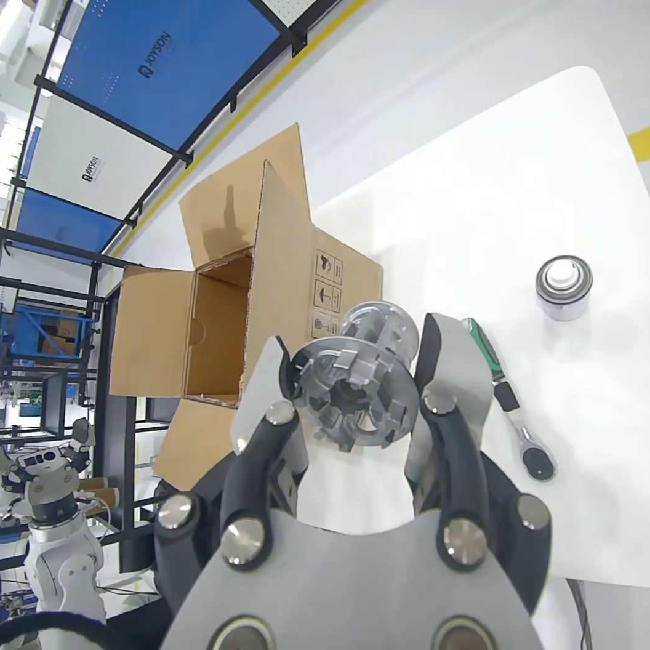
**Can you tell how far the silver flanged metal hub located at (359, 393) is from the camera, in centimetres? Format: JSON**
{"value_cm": 11.1}

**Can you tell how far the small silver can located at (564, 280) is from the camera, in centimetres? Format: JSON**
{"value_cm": 24.7}

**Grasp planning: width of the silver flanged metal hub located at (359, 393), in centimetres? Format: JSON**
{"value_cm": 4.2}

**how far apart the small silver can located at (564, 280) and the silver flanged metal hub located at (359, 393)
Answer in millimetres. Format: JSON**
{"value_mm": 228}

